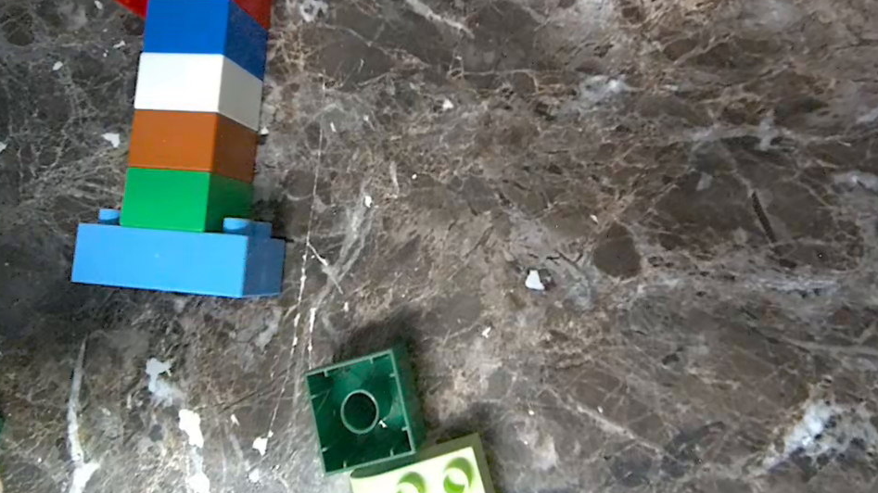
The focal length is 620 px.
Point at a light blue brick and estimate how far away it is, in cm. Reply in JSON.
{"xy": [230, 263], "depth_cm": 20.8}
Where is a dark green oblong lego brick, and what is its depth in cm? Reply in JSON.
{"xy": [360, 390], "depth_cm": 20.5}
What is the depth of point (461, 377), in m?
0.221
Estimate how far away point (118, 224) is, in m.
0.221
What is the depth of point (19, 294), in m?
0.254
